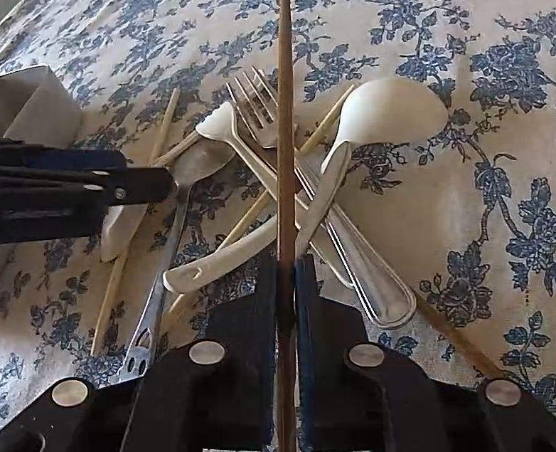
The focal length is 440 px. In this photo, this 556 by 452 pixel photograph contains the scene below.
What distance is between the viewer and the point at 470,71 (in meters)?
0.230

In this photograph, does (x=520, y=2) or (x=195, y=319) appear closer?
(x=195, y=319)

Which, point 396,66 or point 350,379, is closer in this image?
point 350,379

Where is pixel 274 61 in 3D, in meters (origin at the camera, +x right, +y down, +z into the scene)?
(-0.002, -0.114, 0.290)

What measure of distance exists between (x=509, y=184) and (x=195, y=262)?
153mm

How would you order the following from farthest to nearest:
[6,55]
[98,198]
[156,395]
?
[6,55] > [98,198] > [156,395]

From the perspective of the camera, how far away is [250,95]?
0.275 metres

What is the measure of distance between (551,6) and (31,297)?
1.318 feet

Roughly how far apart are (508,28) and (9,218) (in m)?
0.297

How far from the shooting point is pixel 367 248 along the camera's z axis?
0.193m

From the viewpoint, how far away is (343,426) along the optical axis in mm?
71

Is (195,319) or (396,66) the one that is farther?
(396,66)

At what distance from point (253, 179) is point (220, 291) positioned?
0.066 meters

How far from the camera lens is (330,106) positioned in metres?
0.250

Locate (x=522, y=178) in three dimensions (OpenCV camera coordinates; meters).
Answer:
(0.117, -0.019, 0.185)

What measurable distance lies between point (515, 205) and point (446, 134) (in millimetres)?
55

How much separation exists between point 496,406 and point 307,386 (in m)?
0.035

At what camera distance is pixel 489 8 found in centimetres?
25.4

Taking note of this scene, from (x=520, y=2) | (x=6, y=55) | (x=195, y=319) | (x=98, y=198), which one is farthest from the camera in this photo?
(x=6, y=55)

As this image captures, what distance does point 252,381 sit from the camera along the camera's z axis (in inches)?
3.15

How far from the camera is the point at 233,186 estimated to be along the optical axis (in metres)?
0.240

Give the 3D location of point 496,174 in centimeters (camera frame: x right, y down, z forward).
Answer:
(10.5, -2.2, 19.1)

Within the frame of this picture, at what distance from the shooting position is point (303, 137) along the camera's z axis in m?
0.242
